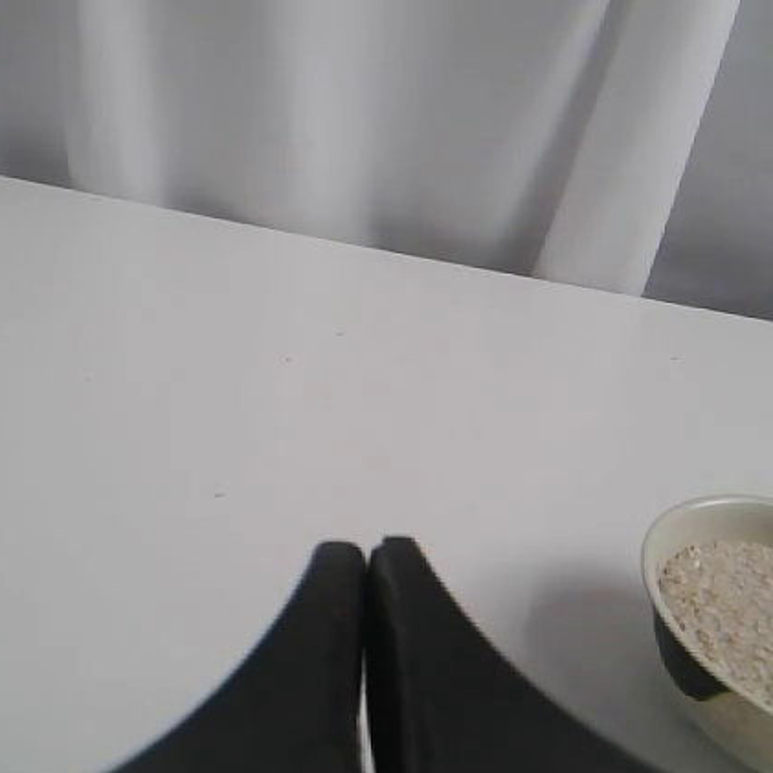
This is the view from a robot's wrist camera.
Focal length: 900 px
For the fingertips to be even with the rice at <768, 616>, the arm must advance 194 millimeters.
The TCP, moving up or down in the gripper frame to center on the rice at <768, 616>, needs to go 126 millimeters down.
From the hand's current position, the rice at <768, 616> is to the right.
